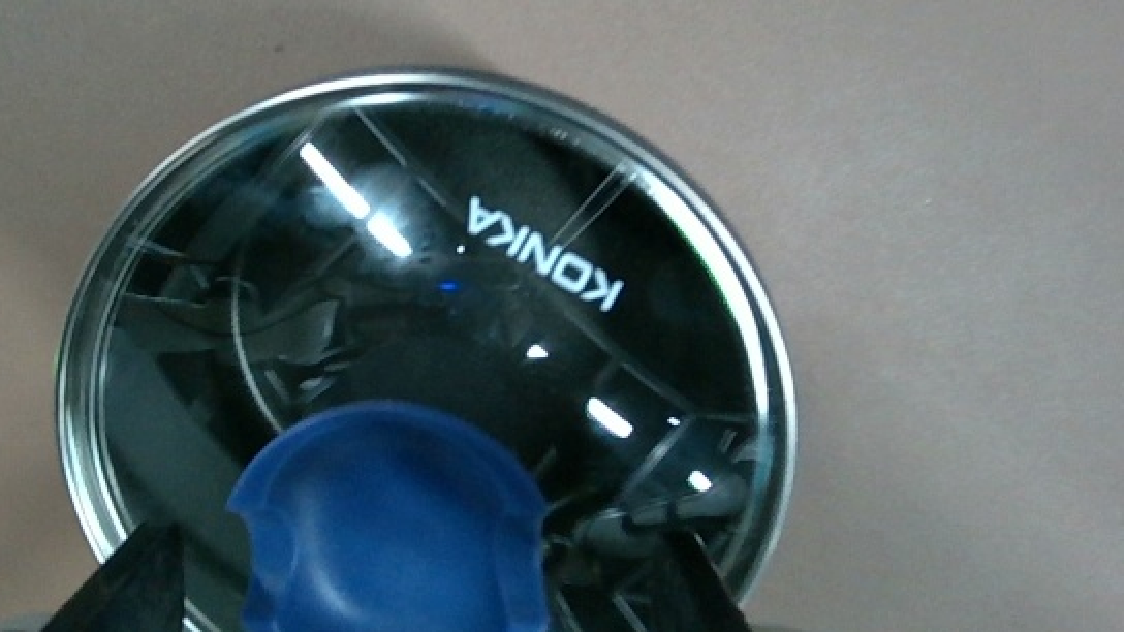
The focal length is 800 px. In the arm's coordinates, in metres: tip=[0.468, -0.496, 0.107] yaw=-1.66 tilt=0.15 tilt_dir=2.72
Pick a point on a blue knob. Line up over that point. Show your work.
Blue knob: pixel (391, 554)
Going straight down, the gripper lands at: (419, 575)
Offset right in the picture ≈ -0.003 m
Offset up in the picture ≈ 0.014 m
Picture right, in the arm's axes = (cos(yaw), sin(yaw)) = (cos(-1.66), sin(-1.66)) = (-0.089, -0.996)
Picture up, in the arm's axes = (-sin(yaw), cos(yaw)) = (0.996, -0.089)
Move = offset right × picture right + offset up × picture up = -0.003 × (-0.089, -0.996) + 0.014 × (0.996, -0.089) = (0.014, 0.002) m
Target = tip + move = (0.468, -0.496) + (0.014, 0.002) = (0.482, -0.494) m
Distance to move = √(0.014² + 0.002²) = 0.014 m
Lined up before the move (within 0.02 m)? 0.014 < 0.02, so yes
